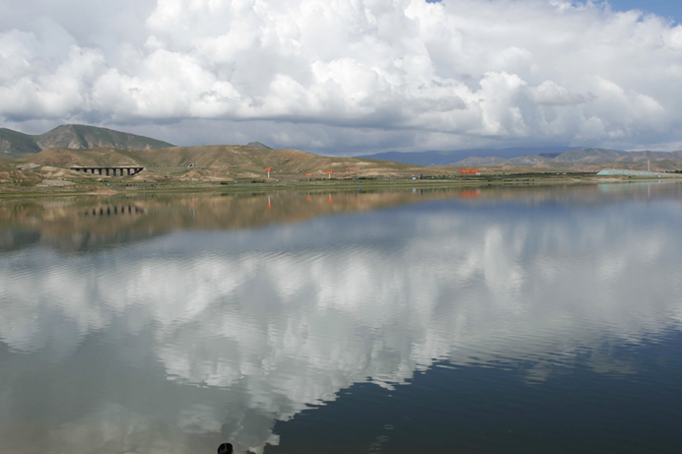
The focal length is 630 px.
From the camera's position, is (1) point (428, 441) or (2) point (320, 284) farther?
(2) point (320, 284)

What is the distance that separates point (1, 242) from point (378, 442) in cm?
5394

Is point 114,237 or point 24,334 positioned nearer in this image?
point 24,334

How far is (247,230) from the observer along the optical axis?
227ft

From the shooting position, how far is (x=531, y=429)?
626 inches

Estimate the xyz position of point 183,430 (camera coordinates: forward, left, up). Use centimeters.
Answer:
(1559, 399, -514)

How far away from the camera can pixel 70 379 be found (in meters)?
19.2

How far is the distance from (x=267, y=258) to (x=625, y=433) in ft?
107

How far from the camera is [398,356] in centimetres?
2171

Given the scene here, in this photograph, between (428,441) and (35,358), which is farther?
(35,358)

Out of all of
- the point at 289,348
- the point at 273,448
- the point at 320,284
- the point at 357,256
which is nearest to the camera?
the point at 273,448

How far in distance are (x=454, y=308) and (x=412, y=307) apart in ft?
6.03

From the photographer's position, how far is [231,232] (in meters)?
67.0

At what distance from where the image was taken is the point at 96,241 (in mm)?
57703

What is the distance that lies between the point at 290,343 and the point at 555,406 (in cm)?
957

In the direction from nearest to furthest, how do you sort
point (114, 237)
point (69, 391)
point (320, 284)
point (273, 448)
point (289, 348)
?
point (273, 448)
point (69, 391)
point (289, 348)
point (320, 284)
point (114, 237)

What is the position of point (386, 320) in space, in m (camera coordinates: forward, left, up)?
(26.59, -1.77, -3.90)

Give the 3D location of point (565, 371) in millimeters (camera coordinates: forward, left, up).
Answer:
(20288, -6718, -4432)

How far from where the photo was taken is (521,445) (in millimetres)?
15079

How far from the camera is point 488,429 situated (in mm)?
15844

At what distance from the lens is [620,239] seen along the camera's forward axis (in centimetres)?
5503

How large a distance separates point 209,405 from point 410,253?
31.4 metres

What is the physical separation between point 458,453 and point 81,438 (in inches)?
355
